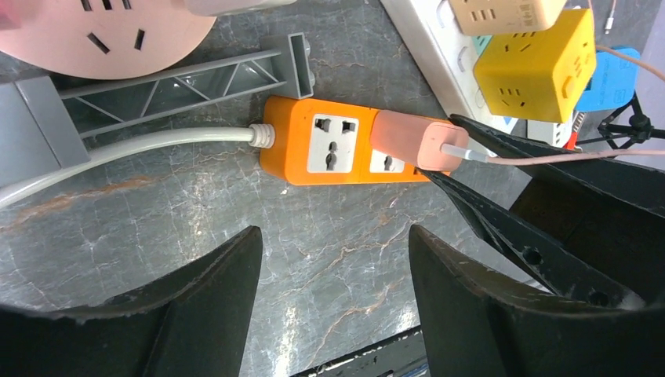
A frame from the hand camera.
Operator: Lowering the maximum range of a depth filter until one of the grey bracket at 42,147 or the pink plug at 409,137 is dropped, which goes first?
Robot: the pink plug
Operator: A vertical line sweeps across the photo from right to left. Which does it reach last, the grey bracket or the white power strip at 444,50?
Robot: the grey bracket
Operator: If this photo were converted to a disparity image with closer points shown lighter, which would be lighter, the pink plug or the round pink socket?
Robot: the round pink socket
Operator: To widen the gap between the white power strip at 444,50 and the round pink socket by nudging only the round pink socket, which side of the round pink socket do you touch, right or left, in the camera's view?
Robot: right
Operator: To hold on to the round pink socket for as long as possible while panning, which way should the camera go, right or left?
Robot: left
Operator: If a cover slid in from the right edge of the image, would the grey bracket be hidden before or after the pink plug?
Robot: after
